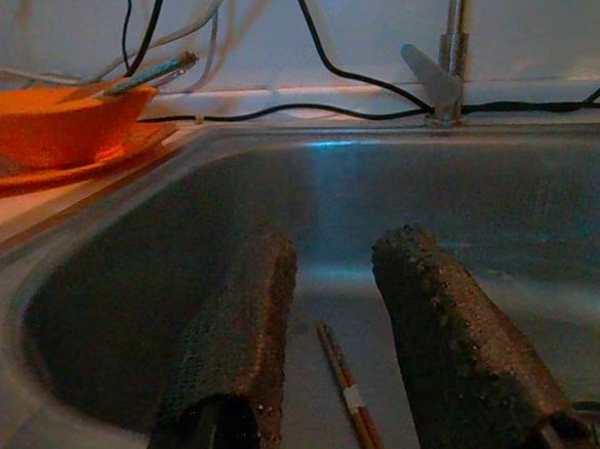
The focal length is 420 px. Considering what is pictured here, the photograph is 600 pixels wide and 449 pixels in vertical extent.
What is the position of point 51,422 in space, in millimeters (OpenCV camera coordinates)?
(-69, 55, 114)

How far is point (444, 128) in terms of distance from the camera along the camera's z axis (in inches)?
15.93

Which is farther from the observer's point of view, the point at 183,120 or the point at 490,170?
the point at 183,120

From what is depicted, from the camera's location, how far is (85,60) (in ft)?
1.72

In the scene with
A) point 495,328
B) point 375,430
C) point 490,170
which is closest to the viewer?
point 495,328

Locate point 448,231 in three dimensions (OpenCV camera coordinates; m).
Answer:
(0.150, 0.007, 0.416)

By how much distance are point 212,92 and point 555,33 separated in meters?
0.38

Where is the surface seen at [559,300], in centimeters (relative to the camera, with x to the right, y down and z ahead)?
(25.0, 7.4, 39.4)

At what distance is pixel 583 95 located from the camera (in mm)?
423

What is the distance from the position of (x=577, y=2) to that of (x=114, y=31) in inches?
20.02

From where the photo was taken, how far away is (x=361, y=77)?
1.438 ft

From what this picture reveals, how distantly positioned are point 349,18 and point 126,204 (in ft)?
1.02

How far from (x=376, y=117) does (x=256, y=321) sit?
1.414 feet

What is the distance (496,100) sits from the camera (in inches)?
17.55

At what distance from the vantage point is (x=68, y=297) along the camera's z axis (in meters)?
0.21

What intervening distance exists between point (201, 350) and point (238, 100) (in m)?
0.48

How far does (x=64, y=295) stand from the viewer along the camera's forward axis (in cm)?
21.0

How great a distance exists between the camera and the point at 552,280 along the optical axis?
40.0 centimetres

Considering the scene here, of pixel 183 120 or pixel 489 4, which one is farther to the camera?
pixel 183 120

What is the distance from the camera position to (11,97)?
41.5cm

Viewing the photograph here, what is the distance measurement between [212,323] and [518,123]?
0.44 metres

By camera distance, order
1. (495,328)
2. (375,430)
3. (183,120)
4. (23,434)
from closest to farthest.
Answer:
(495,328) → (23,434) → (375,430) → (183,120)

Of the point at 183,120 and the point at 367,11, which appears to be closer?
the point at 367,11
